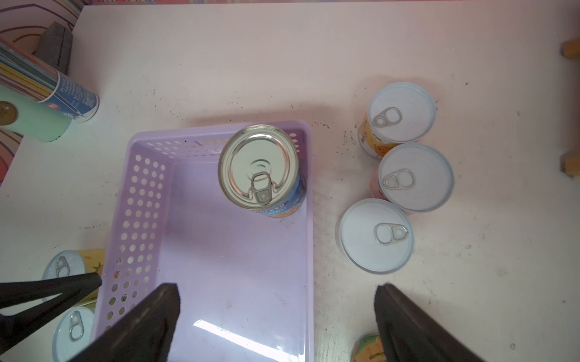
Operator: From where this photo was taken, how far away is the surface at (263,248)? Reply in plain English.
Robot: The surface at (263,248) has a depth from the camera of 299 millimetres.
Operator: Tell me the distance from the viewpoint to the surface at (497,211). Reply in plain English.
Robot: The distance from the camera to the surface at (497,211) is 257 millimetres.
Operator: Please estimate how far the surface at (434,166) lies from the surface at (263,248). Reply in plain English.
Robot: The estimated distance from the surface at (263,248) to the surface at (434,166) is 236 millimetres.
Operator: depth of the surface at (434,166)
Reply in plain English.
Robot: The distance from the camera to the surface at (434,166) is 227 millimetres.
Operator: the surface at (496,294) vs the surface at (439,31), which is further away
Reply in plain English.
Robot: Between the surface at (496,294) and the surface at (439,31), the object deeper in the scene is the surface at (439,31).
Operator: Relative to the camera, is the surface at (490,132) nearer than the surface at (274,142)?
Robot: no
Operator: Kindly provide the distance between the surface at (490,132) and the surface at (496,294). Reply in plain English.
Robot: The segment joining the surface at (490,132) and the surface at (496,294) has a length of 195 millimetres.
